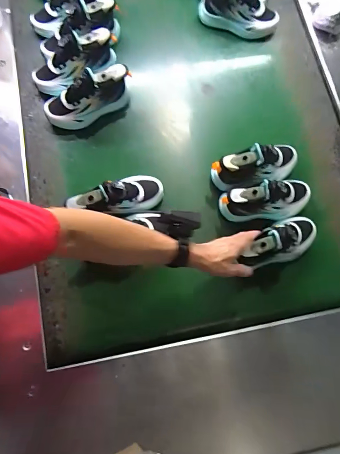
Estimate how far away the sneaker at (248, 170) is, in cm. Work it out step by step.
Opposite edges: (210, 174), (297, 155)
Real size across the view ≈ 20.6 cm
Size in pixels = sqrt((297 - 210)^2 + (174 - 155)^2) = 89 px
Focal length ≈ 320 px
Depth = focal length * real size / size in pixels = 320 * 20.6 / 89 = 74.1 cm
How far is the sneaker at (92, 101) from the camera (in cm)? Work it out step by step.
Opposite edges: (46, 117), (130, 73)
Real size across the view ≈ 22.4 cm
Size in pixels = sqrt((130 - 46)^2 + (117 - 73)^2) = 95 px
Depth = focal length * real size / size in pixels = 320 * 22.4 / 95 = 75.5 cm
